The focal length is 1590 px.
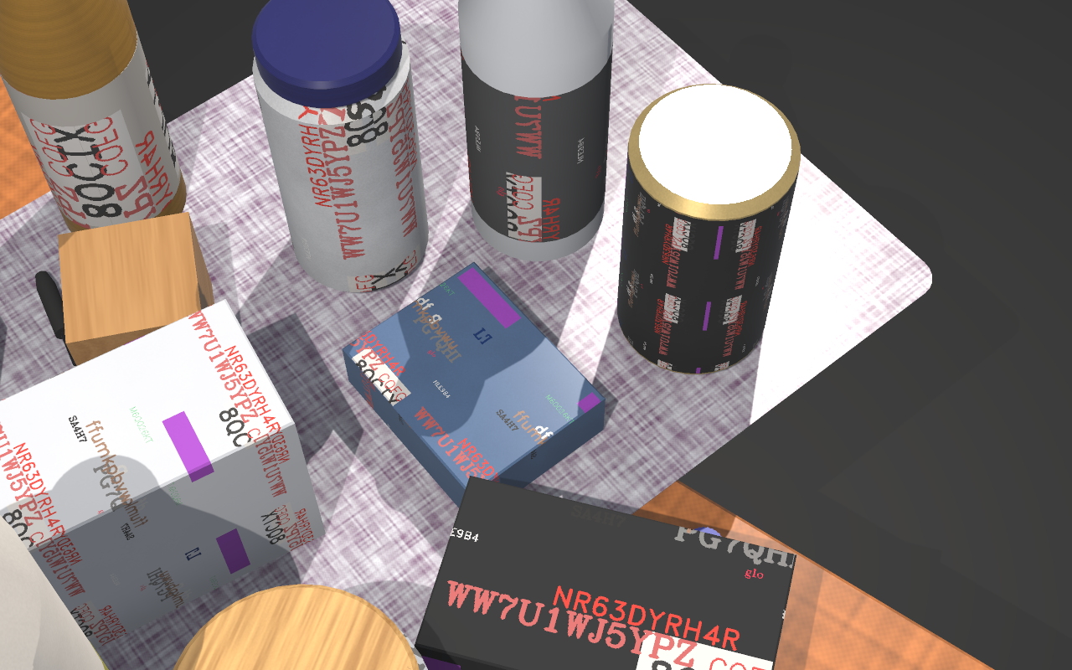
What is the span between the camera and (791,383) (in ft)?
2.266

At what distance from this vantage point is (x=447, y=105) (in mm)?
774

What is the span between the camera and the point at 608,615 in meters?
0.557

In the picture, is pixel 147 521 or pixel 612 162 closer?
pixel 147 521

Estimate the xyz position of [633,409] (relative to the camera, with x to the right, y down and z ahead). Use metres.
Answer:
(0.042, 0.032, 0.684)

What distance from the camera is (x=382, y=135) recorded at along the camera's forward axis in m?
0.627

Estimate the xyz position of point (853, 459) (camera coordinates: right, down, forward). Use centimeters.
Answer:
(28.6, 11.2, 143.1)

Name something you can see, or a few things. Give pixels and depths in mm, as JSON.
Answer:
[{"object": "can", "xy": [703, 225], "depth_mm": 596}, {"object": "jar", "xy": [342, 138], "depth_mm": 618}]

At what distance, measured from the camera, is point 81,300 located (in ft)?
2.133

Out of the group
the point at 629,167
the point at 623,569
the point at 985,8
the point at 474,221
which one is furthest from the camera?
the point at 985,8

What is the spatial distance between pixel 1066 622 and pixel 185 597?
3.073 ft

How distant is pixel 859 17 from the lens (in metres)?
1.712

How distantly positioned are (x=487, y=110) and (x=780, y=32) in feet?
3.663

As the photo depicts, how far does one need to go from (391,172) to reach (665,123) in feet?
0.382

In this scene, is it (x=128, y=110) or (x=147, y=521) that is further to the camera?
(x=128, y=110)

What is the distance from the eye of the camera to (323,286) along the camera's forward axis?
2.359 feet

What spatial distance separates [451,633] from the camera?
0.554 m

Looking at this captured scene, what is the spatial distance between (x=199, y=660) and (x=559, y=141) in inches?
10.33
